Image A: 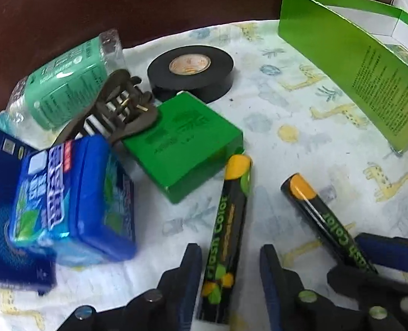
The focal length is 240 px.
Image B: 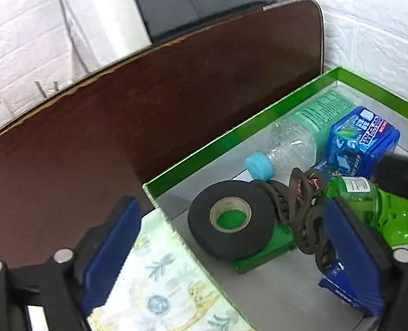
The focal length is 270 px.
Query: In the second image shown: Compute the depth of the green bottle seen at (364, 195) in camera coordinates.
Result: 161 mm.
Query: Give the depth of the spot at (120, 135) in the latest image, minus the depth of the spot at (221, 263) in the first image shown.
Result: 101 mm.
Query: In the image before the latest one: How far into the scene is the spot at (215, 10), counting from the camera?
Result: 220 mm.
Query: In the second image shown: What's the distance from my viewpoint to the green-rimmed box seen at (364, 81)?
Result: 277 mm.
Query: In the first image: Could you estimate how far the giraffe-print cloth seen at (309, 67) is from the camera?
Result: 218 mm.
